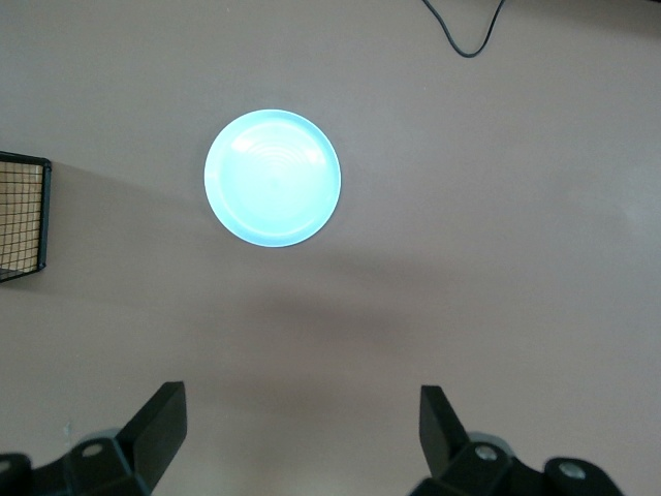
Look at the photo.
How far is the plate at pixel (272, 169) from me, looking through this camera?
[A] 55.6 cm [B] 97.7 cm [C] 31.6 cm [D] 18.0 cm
[A]
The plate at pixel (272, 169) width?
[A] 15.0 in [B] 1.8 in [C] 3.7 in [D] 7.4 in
[D]
